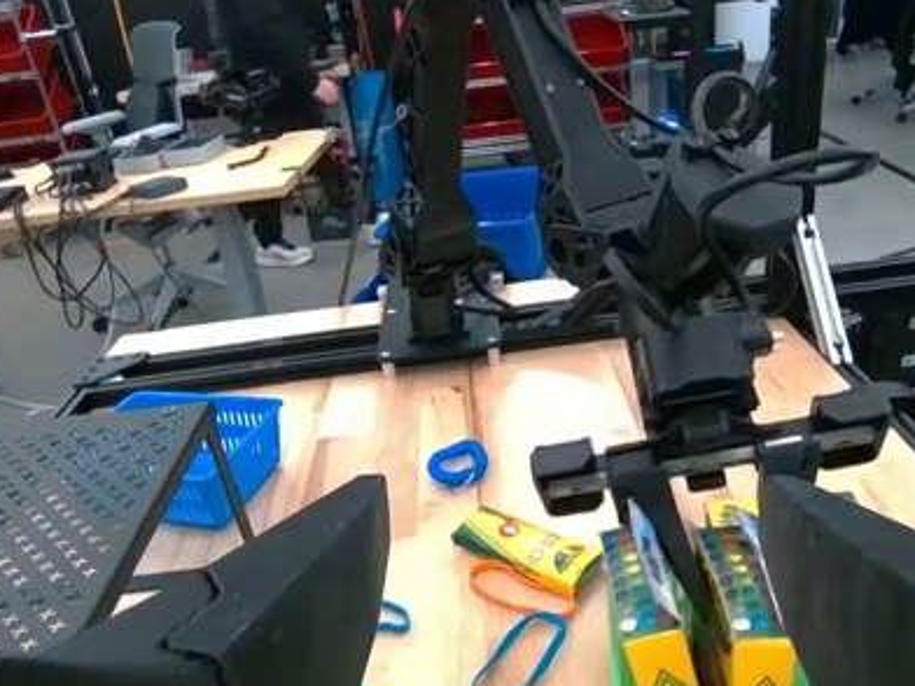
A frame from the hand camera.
Direction to move the gripper sideways, toward the small green-and-yellow crayon box at x=650, y=610: right.
best vertical move in the frame to get closer to the small green-and-yellow crayon box at x=650, y=610: down
